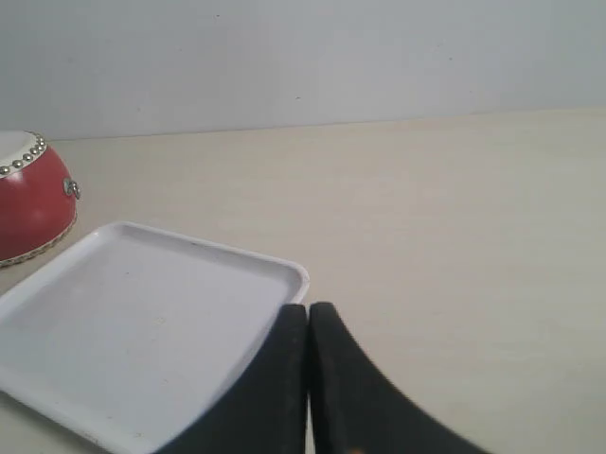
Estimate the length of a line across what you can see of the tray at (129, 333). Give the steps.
Physical size ≈ 20.2 cm
Edges: (52, 419), (198, 240)
Size in pixels = √((198 − 52)² + (419 − 240)²) = 231 px
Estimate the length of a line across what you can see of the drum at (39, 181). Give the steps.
Physical size ≈ 12.1 cm
Edges: (39, 135), (39, 253)
Size in pixels = 253 − 135 = 118 px
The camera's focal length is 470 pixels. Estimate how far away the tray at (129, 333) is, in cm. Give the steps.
Distance = focal length × physical size / size in pixels = 470 × 20.2 / 231 = 41.1 cm
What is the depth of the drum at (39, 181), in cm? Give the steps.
Distance = focal length × physical size / size in pixels = 470 × 12.1 / 118 = 48.2 cm
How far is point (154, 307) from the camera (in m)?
0.398
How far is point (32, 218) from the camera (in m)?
0.465
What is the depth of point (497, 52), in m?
0.608
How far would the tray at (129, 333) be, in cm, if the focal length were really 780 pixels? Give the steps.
Distance = focal length × physical size / size in pixels = 780 × 20.2 / 231 = 68.2 cm
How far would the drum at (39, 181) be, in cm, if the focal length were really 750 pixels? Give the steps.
Distance = focal length × physical size / size in pixels = 750 × 12.1 / 118 = 76.9 cm
